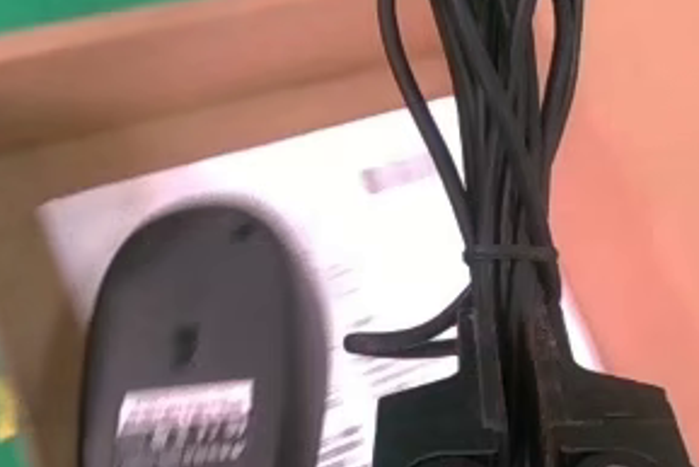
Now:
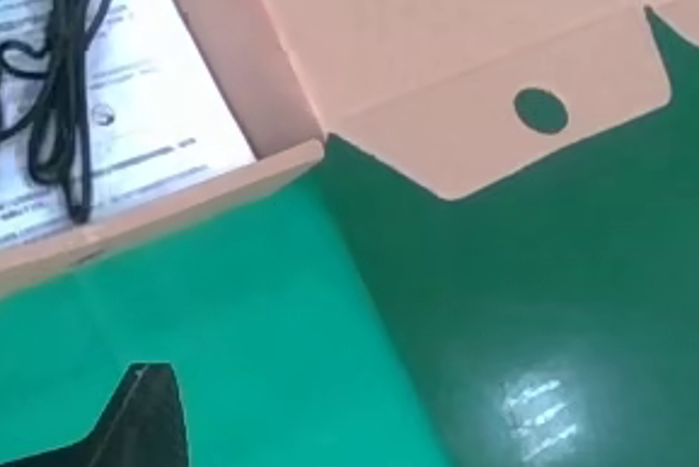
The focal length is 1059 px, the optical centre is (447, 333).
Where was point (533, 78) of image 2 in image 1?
out of view
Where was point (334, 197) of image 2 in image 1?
out of view
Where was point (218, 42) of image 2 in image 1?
out of view
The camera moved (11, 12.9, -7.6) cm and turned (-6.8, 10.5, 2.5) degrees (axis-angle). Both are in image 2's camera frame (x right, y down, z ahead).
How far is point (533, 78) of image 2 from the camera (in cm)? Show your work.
Match in image 1: out of view, so can't triangulate
Depth ≈ 45.5 cm
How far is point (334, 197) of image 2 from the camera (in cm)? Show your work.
Match in image 1: out of view, so can't triangulate
Depth ≈ 44.3 cm
